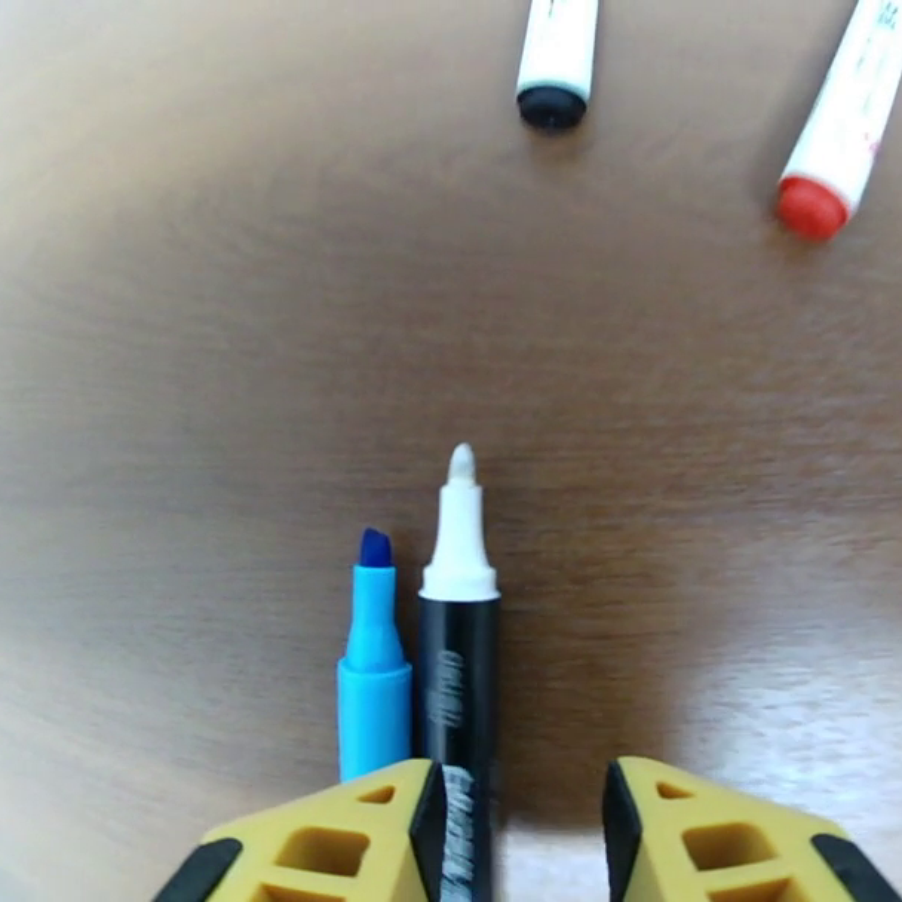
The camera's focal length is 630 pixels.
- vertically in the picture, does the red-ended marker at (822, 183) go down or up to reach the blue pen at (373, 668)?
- down
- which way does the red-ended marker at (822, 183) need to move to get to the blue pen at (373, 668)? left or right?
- left
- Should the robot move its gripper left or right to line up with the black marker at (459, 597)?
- left
